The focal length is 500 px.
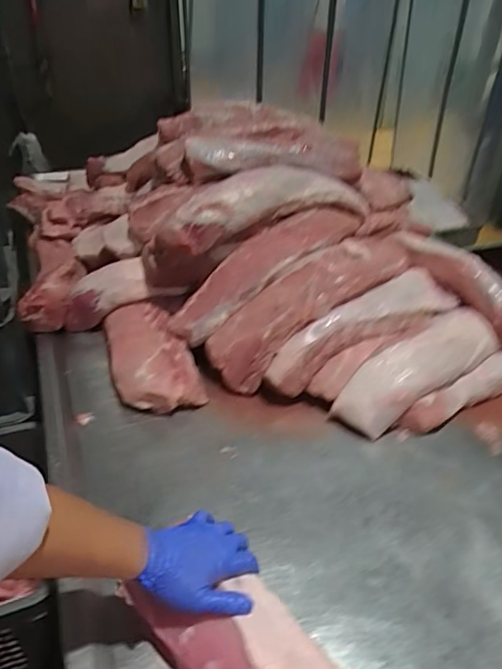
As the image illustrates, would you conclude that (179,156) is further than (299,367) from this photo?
Yes

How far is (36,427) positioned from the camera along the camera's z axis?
0.896 m

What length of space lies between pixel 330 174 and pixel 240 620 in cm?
86.3

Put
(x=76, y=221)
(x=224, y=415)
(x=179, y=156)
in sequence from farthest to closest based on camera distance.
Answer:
(x=76, y=221), (x=179, y=156), (x=224, y=415)

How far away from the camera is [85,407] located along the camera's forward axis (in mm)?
853

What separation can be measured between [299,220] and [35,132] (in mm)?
1436

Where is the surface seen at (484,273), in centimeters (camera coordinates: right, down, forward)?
(45.0, -11.7, 95.6)

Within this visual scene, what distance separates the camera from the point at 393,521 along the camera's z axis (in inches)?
27.42

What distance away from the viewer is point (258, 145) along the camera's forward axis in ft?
3.457

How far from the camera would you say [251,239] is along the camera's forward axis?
998 mm

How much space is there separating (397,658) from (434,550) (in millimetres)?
155

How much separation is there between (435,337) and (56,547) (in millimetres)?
711

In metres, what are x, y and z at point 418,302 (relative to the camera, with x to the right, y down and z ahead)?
(0.323, -0.062, 0.954)

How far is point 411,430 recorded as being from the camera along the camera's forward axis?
841 mm

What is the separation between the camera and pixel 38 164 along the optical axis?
211.1 cm

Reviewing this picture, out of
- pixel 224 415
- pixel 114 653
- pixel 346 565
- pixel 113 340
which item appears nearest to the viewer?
pixel 114 653

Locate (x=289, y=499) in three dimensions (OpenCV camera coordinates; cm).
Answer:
(5.6, 24.0, 72.1)

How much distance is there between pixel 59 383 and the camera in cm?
88.5

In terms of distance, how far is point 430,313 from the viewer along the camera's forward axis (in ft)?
3.111

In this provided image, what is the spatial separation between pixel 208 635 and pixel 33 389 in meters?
0.591

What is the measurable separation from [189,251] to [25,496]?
629mm

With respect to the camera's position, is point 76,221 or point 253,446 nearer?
point 253,446

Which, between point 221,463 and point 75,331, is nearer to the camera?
point 221,463
